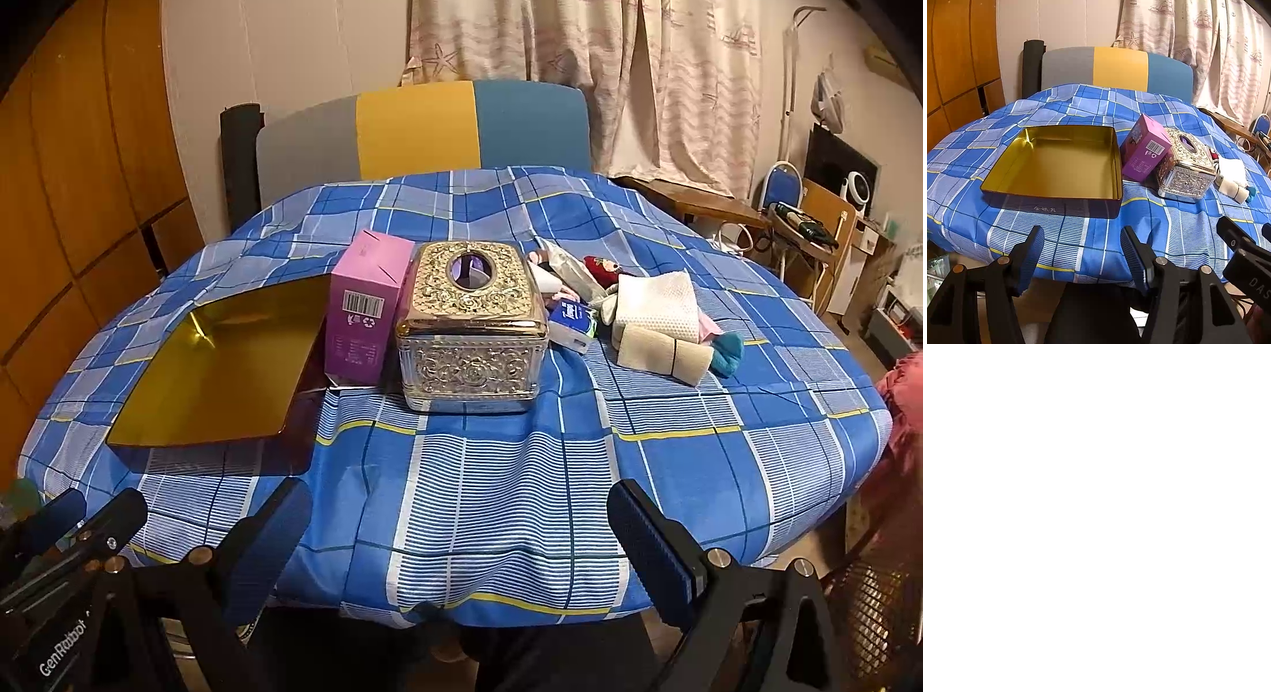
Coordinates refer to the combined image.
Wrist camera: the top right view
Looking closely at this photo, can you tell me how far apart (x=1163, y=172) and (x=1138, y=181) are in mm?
70

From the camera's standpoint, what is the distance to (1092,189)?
13.44 inches

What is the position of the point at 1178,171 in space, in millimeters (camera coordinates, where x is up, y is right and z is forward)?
(5, 151, 284)

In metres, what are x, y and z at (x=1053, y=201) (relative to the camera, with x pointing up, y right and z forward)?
(-0.049, -0.074, 0.257)

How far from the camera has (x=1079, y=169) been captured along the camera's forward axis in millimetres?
390

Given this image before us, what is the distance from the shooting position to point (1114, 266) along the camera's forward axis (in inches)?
9.04

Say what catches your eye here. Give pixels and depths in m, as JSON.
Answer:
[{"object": "open gold tin", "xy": [1056, 164], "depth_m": 0.404}]

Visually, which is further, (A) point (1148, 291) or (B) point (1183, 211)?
(B) point (1183, 211)

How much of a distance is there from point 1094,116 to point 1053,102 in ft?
0.827

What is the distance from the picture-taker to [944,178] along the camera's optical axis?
1.099 ft

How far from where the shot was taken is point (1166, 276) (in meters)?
0.061

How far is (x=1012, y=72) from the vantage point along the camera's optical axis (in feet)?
3.793

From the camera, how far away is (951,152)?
17.81 inches

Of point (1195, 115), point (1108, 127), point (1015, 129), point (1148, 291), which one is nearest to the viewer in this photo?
point (1148, 291)

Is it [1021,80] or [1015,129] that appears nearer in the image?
[1015,129]

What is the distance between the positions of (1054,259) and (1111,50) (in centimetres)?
121.6

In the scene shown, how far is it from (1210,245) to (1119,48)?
1218mm

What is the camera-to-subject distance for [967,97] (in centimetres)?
79.2
